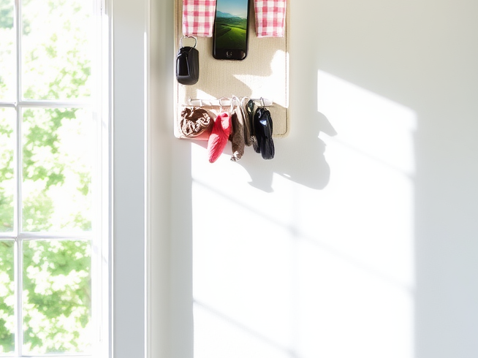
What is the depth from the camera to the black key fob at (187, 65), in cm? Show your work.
Edges: (187, 46), (187, 85)
Physical size across the line of sight ≈ 10.1 cm
Apparent size = 85 - 46 = 39 px
Focal length ≈ 800 px
Distance from the camera = focal length * physical size / apparent size = 800 * 10.1 / 39 = 207.2 cm
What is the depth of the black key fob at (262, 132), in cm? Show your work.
Edges: (261, 105), (266, 159)
Physical size across the line of sight ≈ 14.1 cm
Apparent size = sqrt((266 - 261)^2 + (159 - 105)^2) = 54 px
Distance from the camera = focal length * physical size / apparent size = 800 * 14.1 / 54 = 208.9 cm
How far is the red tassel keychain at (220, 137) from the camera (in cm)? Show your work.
Edges: (227, 112), (210, 162)
Physical size across the line of sight ≈ 13.9 cm
Apparent size = sqrt((227 - 210)^2 + (162 - 112)^2) = 53 px
Distance from the camera = focal length * physical size / apparent size = 800 * 13.9 / 53 = 209.8 cm
